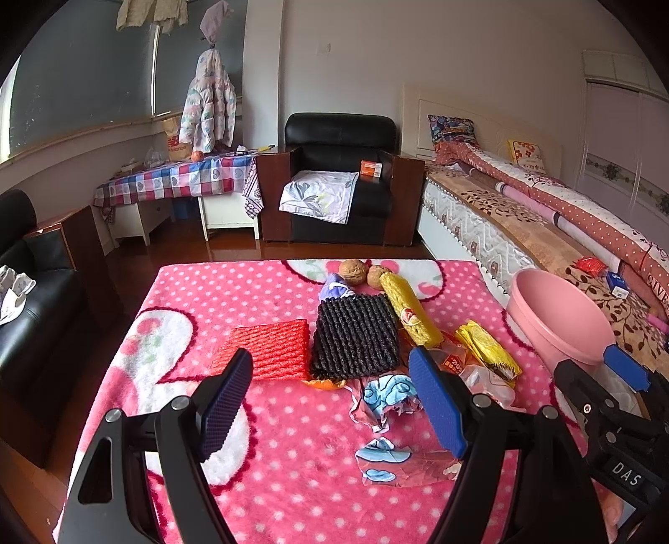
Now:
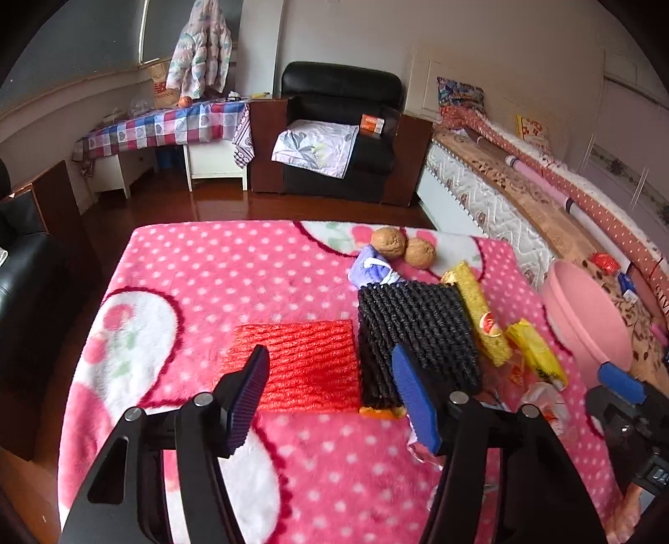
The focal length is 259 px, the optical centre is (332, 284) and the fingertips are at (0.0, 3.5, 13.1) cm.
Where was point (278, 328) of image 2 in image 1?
[258, 327]
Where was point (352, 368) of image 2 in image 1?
[303, 350]
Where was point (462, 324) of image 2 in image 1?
[388, 319]
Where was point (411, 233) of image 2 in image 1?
[375, 263]
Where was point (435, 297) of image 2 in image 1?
[373, 303]
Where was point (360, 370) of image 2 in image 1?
[310, 352]
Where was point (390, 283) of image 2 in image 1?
[342, 297]
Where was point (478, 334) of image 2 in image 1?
[403, 326]
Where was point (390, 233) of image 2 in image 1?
[352, 263]
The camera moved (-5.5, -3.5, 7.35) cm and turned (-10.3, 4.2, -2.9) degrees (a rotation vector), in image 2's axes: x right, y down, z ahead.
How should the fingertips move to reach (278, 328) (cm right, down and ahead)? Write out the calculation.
Same point in image 1: (258, 327)
Lens distortion: small
Corrected for the turn = (258, 327) rotated by (10.3, -4.2, 2.9) degrees = (237, 276)
Parallax in y = 276 - 328 = -52 px
Pixels from centre = 276 - 284 = -8 px
Depth = (focal length * move down - pixels from centre * move ahead) / parallax = (259 * (-3.5) - (-8) * 7.35) / (-52) = (-906.5 - (-58.8)) / (-52) = -847.7 / (-52) = 16.3 cm
Right of the camera ≈ -3.5 cm
Down from the camera ≈ 2.9 cm
From the fingertips = (right, down, depth) - fingertips = (-3.5, 2.9, 16.3) - (0.0, 3.5, 13.1) = (-3.5, -0.6, 3.2) cm
Between the fingers? no
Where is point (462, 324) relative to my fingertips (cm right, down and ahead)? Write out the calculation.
Same point in image 1: (388, 319)
Lens distortion: too large to triangulate
Depth by eye ≈ 15.5 cm
Right of the camera ≈ 8.6 cm
Down from the camera ≈ 2.7 cm
From the fingertips = (right, down, depth) - fingertips = (8.6, 2.7, 15.5) - (0.0, 3.5, 13.1) = (8.6, -0.8, 2.4) cm
Between the fingers? no
